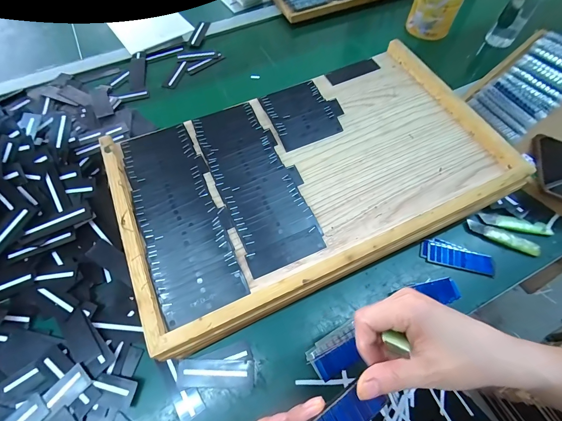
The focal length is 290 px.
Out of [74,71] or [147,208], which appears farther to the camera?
[74,71]

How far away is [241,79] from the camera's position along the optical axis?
1.972 feet

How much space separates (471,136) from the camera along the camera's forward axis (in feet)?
1.35

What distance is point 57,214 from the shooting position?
410 millimetres

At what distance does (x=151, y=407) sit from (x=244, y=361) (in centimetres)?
11.8

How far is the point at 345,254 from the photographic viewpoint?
12.34 inches

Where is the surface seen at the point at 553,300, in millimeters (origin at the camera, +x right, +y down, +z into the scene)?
(1077, 356, 1127)

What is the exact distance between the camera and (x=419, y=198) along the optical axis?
364 millimetres

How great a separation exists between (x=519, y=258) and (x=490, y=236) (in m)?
0.05

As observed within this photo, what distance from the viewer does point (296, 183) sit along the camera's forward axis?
0.38m

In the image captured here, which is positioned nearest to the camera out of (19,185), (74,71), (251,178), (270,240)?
(270,240)

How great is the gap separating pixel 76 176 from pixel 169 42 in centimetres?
40.1

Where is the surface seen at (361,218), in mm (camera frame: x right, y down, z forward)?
(100, 10, 356)

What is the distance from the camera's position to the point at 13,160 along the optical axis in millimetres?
421

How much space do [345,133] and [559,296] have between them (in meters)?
1.30

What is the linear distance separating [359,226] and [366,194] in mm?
48

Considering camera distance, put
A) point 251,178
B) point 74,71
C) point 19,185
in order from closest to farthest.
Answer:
point 251,178
point 19,185
point 74,71

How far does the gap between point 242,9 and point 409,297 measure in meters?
0.79

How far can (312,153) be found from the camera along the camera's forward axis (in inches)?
15.74

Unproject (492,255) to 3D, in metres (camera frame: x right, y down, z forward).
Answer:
(0.310, 0.067, 0.418)

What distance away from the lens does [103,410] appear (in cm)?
33.1

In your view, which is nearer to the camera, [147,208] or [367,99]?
[147,208]

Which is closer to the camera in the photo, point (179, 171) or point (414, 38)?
point (179, 171)
